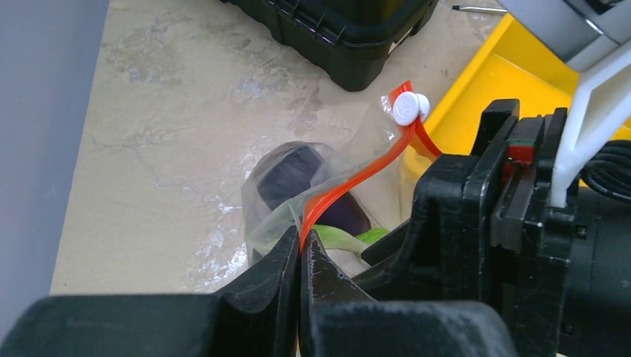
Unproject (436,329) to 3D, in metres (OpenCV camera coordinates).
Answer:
(0.011, 0.015, 0.031)

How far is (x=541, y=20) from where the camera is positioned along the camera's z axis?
0.080 metres

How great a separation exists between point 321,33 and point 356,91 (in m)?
0.115

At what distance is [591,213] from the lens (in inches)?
3.81

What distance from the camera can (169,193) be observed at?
382mm

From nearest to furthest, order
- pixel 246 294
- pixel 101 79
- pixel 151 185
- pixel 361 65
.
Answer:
1. pixel 246 294
2. pixel 361 65
3. pixel 151 185
4. pixel 101 79

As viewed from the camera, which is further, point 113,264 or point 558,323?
point 113,264

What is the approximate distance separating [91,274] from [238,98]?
0.267 m

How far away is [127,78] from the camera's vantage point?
17.00 inches

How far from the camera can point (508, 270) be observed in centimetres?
9.6

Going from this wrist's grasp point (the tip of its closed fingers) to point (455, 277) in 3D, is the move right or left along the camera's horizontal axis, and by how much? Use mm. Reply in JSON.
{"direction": "right", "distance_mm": 46}

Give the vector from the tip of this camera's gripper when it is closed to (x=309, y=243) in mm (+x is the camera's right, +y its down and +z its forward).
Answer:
(3, -1, -29)

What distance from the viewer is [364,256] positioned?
7.68 inches

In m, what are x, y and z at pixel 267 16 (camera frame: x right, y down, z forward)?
(-0.064, -0.201, 0.394)

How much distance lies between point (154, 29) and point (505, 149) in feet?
1.667

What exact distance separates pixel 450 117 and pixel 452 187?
13.90 inches

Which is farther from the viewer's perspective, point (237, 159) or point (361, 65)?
point (237, 159)

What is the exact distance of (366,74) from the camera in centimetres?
37.5

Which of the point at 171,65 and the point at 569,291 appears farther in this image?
the point at 171,65

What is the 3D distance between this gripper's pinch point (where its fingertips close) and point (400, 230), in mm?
60

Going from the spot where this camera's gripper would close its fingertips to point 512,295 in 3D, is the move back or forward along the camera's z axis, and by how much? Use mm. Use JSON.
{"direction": "back", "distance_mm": 50}

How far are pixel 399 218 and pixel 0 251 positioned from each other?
0.440 metres

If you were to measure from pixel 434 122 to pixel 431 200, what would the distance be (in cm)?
27.0

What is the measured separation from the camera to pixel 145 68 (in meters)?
0.435

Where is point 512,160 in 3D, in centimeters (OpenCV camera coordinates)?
(5.8, -0.6, 9.6)

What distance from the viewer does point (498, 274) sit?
96 millimetres

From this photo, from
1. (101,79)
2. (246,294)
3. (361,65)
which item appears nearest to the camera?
(246,294)
